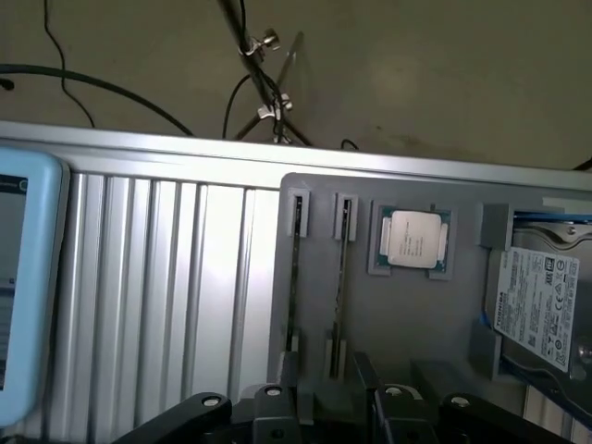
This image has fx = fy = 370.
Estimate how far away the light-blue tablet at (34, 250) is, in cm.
28.2
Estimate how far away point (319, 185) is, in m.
0.29
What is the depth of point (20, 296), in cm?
26.8
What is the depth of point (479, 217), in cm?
28.8
